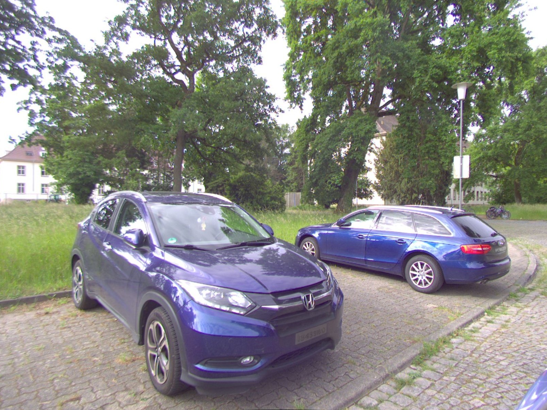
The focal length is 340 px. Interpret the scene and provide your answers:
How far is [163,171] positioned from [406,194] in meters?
30.6

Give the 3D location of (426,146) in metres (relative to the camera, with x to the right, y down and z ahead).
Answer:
(9.31, -3.44, 20.31)

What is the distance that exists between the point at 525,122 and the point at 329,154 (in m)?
36.0

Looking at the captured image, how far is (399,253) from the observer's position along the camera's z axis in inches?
243

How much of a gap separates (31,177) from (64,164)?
47.8 m

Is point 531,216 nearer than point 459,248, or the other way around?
point 459,248

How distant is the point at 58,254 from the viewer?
19.9ft

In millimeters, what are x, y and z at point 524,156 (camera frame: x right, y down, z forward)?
(36048, -6671, 47362)

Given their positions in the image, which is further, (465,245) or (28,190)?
(28,190)

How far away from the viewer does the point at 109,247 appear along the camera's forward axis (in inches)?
148

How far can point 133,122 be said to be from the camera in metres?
20.7

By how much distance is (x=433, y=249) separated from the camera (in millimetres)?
5655

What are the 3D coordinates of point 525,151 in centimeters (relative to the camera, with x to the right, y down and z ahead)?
(3397, -693, 4454)

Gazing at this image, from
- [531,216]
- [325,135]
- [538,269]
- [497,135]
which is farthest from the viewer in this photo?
[497,135]

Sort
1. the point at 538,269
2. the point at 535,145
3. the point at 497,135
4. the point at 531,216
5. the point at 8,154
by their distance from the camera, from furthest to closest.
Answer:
the point at 8,154 → the point at 497,135 → the point at 535,145 → the point at 531,216 → the point at 538,269

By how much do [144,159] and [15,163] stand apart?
5010 centimetres

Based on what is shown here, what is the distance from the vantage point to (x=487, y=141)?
46624 millimetres

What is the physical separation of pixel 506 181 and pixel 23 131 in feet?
215

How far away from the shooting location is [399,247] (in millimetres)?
6166

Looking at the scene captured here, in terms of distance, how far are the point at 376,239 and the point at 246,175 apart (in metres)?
22.2

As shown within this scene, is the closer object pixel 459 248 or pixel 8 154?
pixel 459 248

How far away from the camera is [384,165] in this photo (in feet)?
138

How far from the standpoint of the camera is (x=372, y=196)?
47.9m
